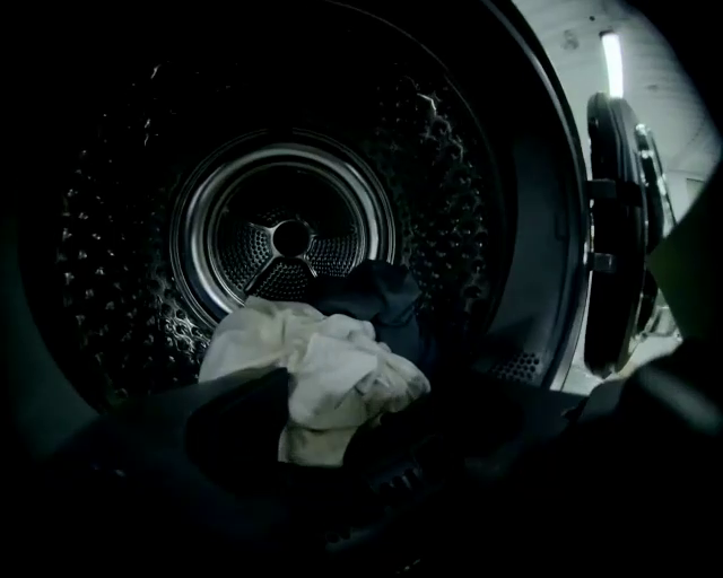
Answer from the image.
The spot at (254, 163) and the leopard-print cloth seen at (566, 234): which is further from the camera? I can't tell, because I don't see any leopard-print cloth.
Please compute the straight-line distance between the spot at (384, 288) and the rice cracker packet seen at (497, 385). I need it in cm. I can't see the rice cracker packet here.
